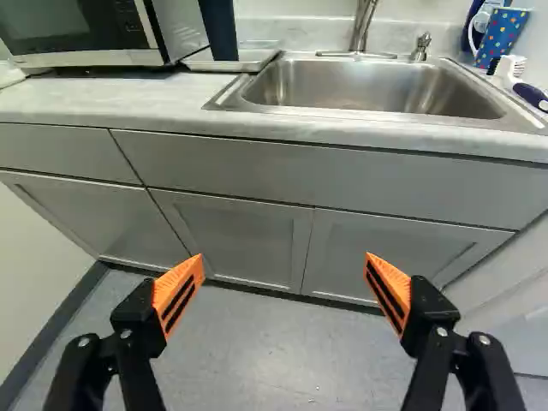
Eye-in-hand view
The depth of the spot at 503,391 is 7.6 cm.
Along the camera's viewing axis, the spot at 129,380 is 8.4 cm out.
From where the picture was taken, the spot at 73,388 is about 8.0 cm away.
The vector from the spot at 73,388 to the spot at 393,339 has a length of 110.3 cm.
From the lens, the spot at 342,16 is about 68.4 cm away.
The distance between the camera and the spot at 490,399 comes out to 7.6 cm.
The 3D distance between the spot at 129,380 and the spot at 503,383 comes to 15.5 cm.
The depth at the spot at 503,383 is 7.9 cm.
